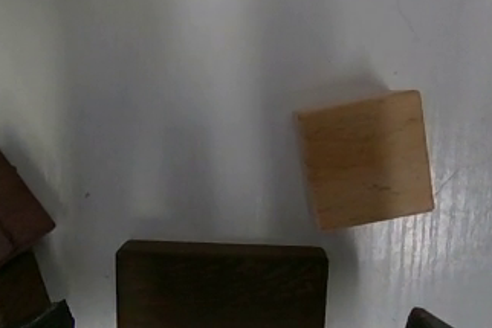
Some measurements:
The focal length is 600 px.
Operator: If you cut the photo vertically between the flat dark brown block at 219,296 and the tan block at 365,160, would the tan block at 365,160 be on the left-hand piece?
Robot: no
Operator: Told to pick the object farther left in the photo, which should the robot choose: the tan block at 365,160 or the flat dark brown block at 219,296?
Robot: the flat dark brown block
